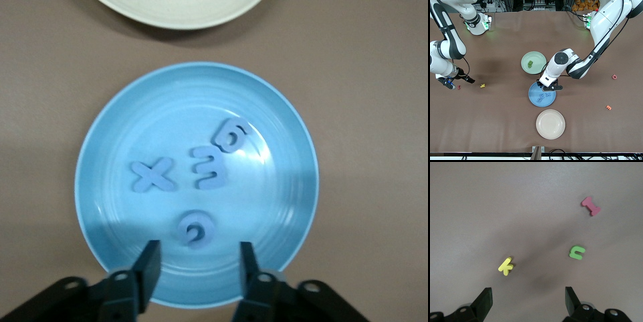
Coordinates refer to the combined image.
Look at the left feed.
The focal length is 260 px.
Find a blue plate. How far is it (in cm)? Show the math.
Pixel: (134, 114)
Opposite edges: (97, 117), (298, 250)
Apparent size = √((298 − 97)² + (250 − 117)²) = 241 px
Physical size ≈ 19.7 cm
Depth = focal length × physical size / apparent size = 260 × 19.7 / 241 = 21.3 cm
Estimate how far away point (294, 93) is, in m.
0.247
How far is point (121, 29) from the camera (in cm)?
20.8
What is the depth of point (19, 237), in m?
0.202
